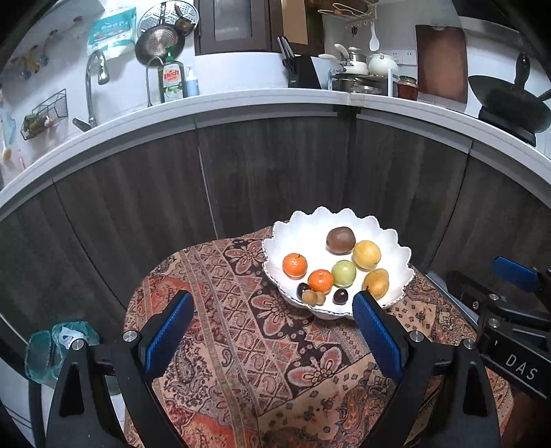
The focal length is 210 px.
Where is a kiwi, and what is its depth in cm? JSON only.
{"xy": [340, 240], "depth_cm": 41.6}
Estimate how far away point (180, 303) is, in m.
0.093
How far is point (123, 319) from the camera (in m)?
0.586
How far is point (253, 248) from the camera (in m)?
0.473
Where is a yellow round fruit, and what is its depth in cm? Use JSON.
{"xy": [366, 254], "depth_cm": 37.3}
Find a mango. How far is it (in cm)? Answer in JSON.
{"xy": [376, 283], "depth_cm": 31.5}
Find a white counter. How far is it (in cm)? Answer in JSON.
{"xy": [241, 100], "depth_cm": 39.7}
